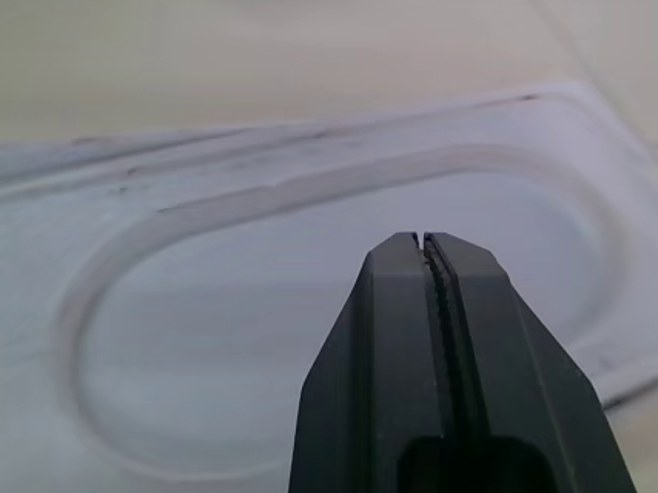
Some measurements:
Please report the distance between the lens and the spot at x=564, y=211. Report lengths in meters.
About 0.18 m.

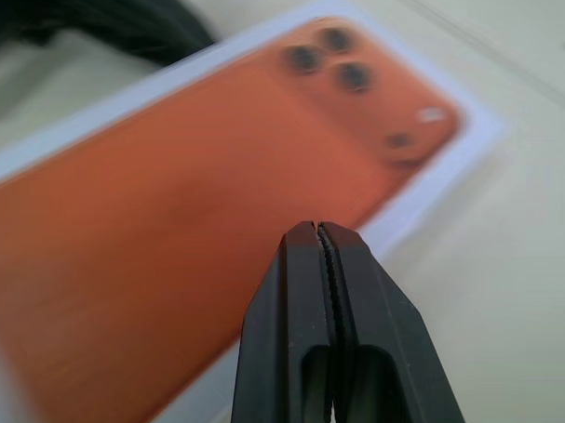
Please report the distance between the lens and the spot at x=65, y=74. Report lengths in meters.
About 0.15 m.

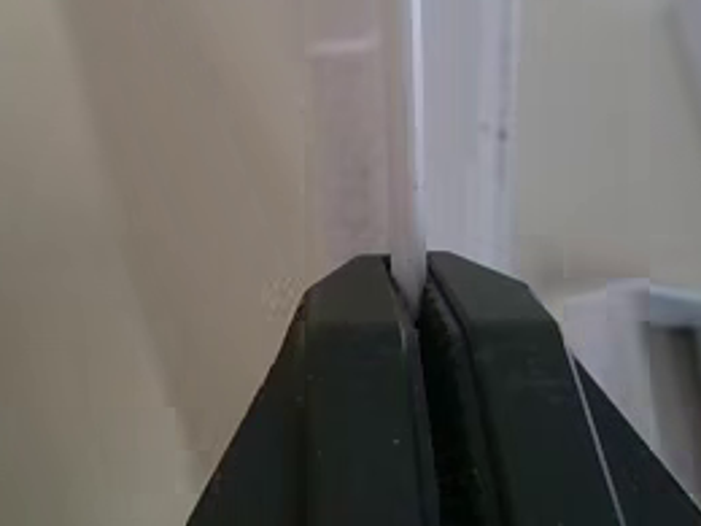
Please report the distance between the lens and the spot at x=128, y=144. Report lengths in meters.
About 0.15 m.

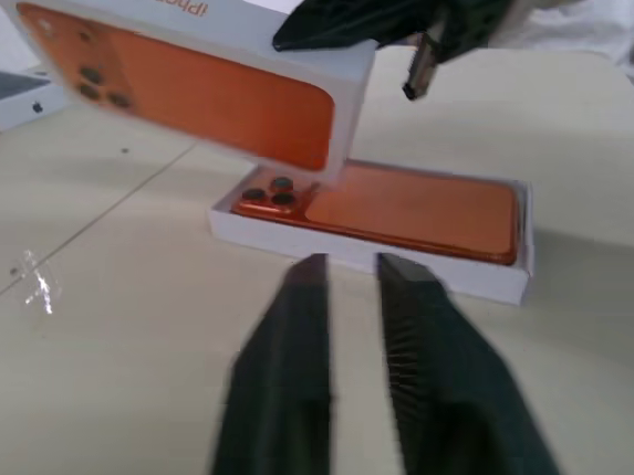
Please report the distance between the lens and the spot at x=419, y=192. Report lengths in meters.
About 0.26 m.

